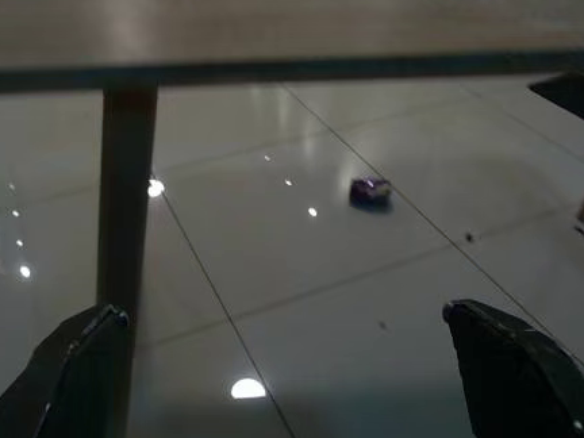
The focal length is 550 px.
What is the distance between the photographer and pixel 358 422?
35.79 inches

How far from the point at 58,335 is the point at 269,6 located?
40.7 cm

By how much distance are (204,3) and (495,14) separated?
0.23 m

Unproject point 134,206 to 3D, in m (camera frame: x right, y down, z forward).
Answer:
(-0.137, -0.011, 0.477)

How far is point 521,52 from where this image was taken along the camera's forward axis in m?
0.37

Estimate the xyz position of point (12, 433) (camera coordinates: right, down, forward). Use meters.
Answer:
(-0.036, 0.028, 0.067)

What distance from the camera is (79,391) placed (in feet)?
0.27

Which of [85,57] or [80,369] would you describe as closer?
[80,369]

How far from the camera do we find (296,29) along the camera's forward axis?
406mm

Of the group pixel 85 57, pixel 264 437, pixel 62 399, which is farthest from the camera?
pixel 264 437

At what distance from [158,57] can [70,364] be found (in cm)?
30.7

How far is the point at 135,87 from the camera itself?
1.155 feet

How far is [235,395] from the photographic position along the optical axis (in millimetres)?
935

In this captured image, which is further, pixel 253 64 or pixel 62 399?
pixel 253 64

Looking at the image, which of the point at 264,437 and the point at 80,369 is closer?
the point at 80,369

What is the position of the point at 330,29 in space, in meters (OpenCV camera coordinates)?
(0.027, -0.136, 0.408)

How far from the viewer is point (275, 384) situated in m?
0.96

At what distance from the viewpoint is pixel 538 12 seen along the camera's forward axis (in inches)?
17.47

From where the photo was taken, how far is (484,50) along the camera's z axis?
375 mm

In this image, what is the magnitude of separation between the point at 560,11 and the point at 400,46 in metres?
0.15

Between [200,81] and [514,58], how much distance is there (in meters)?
0.20

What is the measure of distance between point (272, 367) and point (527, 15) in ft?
2.38

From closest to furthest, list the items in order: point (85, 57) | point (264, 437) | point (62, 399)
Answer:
1. point (62, 399)
2. point (85, 57)
3. point (264, 437)
